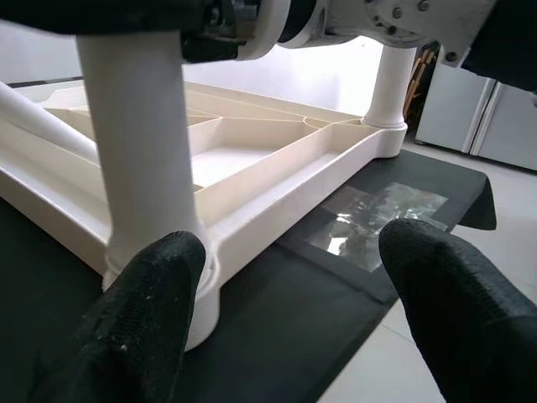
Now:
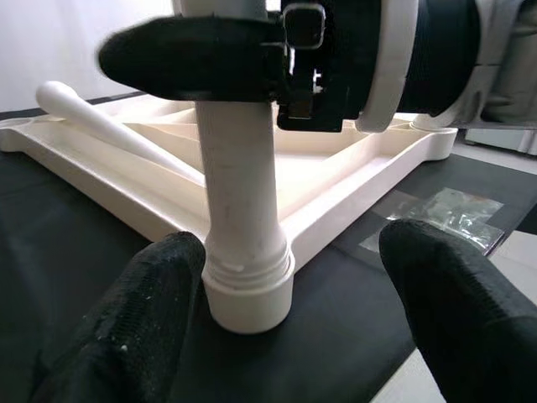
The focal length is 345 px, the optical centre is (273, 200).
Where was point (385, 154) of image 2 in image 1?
[335, 150]
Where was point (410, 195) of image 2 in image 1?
[360, 190]
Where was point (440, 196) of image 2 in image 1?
[389, 191]
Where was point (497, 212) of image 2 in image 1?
[441, 207]
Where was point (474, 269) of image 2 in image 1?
on the gripper
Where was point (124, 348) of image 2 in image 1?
on the gripper
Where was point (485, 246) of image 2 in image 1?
hidden
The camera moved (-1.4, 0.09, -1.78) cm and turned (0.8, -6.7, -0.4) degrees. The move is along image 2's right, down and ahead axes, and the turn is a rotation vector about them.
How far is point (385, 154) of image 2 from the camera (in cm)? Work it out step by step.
Match in image 1: (335, 150)
Lens distortion: small
Corrected for the turn = (335, 150) rotated by (-0.8, 6.7, 0.4) degrees = (378, 154)
Disparity in x = 378 − 385 = -7 px, too small to triangulate
Depth by eye ≈ 45.8 cm
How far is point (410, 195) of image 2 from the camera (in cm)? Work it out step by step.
Match in image 1: (360, 190)
Lens distortion: small
Corrected for the turn = (360, 190) rotated by (-0.8, 6.7, 0.4) degrees = (404, 195)
Disparity in x = 404 − 410 = -6 px, too small to triangulate
Depth by eye ≈ 37.9 cm
